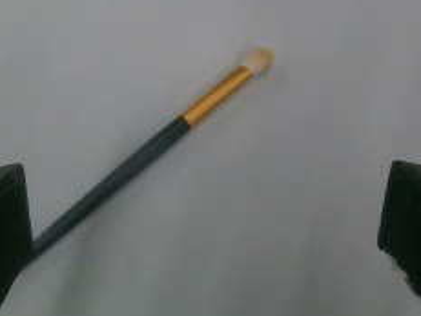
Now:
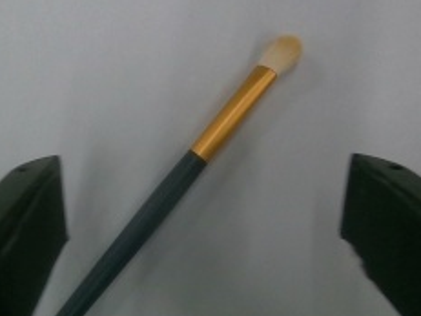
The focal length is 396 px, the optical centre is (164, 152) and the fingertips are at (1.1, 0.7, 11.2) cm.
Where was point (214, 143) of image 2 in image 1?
[198, 113]
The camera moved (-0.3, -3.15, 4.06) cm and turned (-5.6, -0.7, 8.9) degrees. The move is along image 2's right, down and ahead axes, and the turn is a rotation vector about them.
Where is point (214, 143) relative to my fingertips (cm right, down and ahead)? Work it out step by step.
Same point in image 1: (198, 113)
Lens distortion: small
With the camera's turn undone = (198, 113) rotated by (5.6, 0.7, -8.9) degrees = (194, 68)
Disparity in y = 68 - 143 = -75 px
Pixels from centre = 68 - 152 = -84 px
Depth = (focal length * move down - pixels from centre * move ahead) / disparity = (396 * (-3.15) - (-84) * 4.06) / (-75) = (-1247.4 - (-341.04)) / (-75) = -906.36 / (-75) = 12.1 cm
Right of the camera = (x - centre x) * depth / focal length = (214 - 164) * 12.1 / 396 = 1.5 cm
Down from the camera = (y - centre y) * depth / focal length = (143 - 152) * 12.1 / 396 = -0.3 cm
Offset = (right, down, depth) - fingertips = (1.5, -0.3, 12.1) - (1.1, 0.7, 11.2) = (0.4, -1.0, 0.9) cm
Between the fingers? maybe
